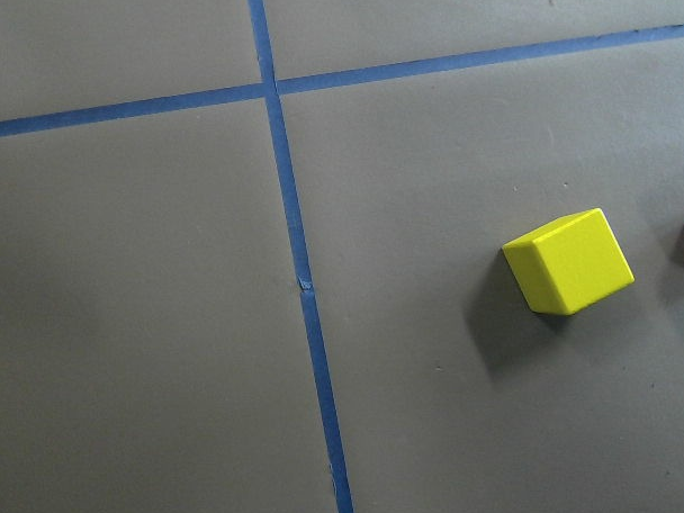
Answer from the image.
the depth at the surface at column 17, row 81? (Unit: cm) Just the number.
33.6

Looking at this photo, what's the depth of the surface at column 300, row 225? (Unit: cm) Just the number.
34.6

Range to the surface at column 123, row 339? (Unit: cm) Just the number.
33.1

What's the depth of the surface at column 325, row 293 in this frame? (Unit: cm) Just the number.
34.5

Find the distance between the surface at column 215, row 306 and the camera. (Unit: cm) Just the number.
33.8

